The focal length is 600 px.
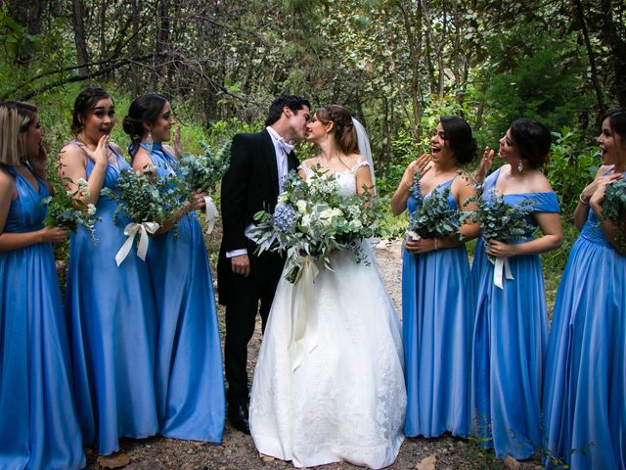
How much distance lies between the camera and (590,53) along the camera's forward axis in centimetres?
716

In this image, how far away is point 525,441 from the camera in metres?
4.19

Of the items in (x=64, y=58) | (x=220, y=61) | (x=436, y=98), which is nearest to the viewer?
(x=64, y=58)

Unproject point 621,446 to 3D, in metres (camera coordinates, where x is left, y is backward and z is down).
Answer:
(-1.95, -3.78, 1.34)

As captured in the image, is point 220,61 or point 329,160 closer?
point 329,160

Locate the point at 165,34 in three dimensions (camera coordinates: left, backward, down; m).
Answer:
(2.53, -10.26, -3.44)

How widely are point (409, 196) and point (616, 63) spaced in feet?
13.8

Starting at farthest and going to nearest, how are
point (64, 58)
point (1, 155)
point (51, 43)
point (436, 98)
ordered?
1. point (436, 98)
2. point (64, 58)
3. point (51, 43)
4. point (1, 155)

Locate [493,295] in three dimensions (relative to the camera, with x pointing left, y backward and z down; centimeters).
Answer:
(-128, -424, 43)

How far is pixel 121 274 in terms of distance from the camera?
164 inches

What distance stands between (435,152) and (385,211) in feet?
1.93

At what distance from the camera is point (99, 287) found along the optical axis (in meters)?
4.09

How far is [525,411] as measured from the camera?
13.7 ft

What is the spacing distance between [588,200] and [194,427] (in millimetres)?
3239

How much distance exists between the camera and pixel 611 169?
4051 millimetres

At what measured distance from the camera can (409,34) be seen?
48.0 feet

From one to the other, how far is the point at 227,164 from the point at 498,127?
757 cm

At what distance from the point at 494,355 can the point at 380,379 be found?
2.69 ft

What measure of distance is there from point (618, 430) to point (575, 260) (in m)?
1.10

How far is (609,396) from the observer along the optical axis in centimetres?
380

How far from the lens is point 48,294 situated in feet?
12.5

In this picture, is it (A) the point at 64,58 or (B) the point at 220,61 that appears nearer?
(A) the point at 64,58

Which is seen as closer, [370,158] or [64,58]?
[370,158]
